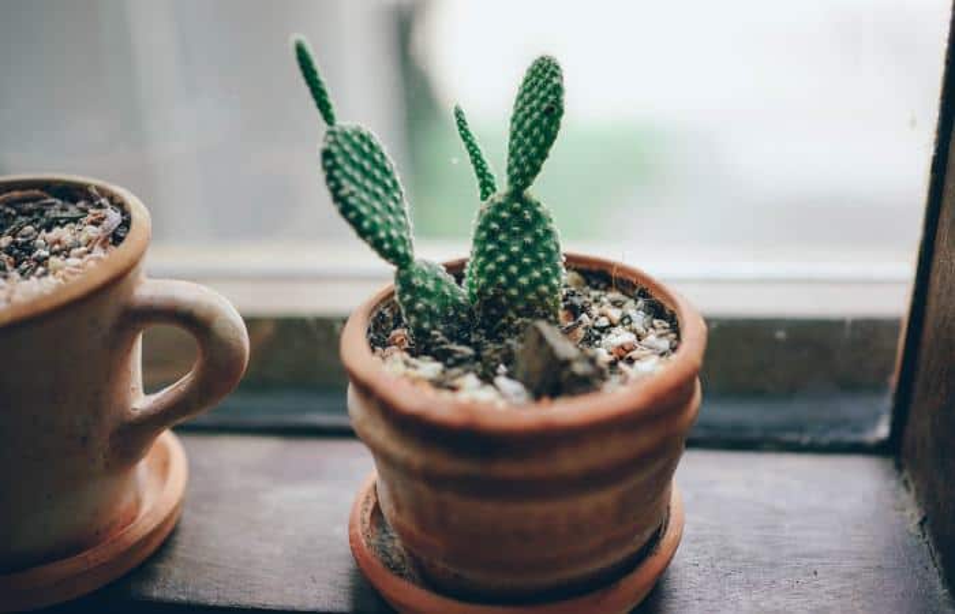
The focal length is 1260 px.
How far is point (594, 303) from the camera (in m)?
0.388
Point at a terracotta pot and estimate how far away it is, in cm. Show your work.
Pixel: (527, 465)
Edges: (379, 482), (682, 446)
Span in pixels = sqrt((682 - 379)**2 + (482 - 446)**2) = 305 px
Real span ~ 7.9 cm
Depth = focal length * real span / span in pixels = 1260 * 7.9 / 305 = 32.6 cm
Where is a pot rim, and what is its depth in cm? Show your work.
Pixel: (536, 411)
Edges: (354, 384), (700, 359)
Span in pixels = sqrt((700 - 354)**2 + (384 - 359)**2) = 347 px
Real span ~ 8.9 cm
Depth = focal length * real span / span in pixels = 1260 * 8.9 / 347 = 32.3 cm
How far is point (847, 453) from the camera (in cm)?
43.6
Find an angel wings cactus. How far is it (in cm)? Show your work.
Pixel: (501, 220)
Edges: (294, 45), (555, 310)
Span in pixels = sqrt((555 - 294)**2 + (310 - 45)**2) = 372 px
Real span ~ 10.6 cm
Depth = focal length * real span / span in pixels = 1260 * 10.6 / 372 = 35.9 cm
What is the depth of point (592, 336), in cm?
37.3
